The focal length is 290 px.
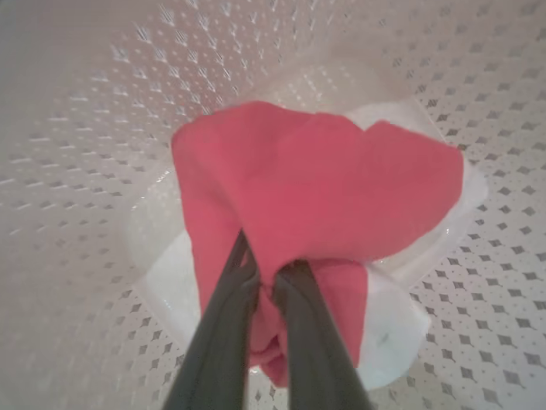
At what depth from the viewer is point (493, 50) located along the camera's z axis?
0.382 ft

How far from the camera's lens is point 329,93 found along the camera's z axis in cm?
19.2

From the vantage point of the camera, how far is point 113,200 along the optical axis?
18.5 centimetres

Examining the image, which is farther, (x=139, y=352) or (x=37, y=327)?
(x=139, y=352)

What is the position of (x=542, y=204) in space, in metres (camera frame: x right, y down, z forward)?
(0.136, 0.000, 0.138)

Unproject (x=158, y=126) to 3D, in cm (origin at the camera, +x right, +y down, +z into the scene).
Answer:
(-6.3, -4.3, 15.6)

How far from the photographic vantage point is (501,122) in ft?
0.452

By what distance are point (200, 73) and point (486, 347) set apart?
0.202 meters

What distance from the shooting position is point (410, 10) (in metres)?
0.126

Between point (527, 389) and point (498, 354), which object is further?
point (498, 354)

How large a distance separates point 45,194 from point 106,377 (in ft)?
0.396

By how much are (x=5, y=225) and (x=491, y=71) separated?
0.761ft

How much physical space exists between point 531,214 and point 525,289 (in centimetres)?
4.0

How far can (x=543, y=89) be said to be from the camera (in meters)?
0.110

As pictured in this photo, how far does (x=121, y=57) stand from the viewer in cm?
10.3

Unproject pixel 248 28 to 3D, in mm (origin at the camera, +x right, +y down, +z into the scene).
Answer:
(-11, -81, 128)

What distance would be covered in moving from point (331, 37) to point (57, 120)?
13.9 centimetres

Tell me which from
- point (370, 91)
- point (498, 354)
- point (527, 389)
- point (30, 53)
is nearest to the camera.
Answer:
point (30, 53)

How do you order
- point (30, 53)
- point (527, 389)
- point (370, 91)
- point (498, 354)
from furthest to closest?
point (370, 91) > point (498, 354) > point (527, 389) > point (30, 53)

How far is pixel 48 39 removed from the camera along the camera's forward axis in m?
0.082

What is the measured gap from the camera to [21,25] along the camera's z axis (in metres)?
0.075

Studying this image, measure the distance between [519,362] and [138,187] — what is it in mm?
233

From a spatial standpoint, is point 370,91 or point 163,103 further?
point 370,91
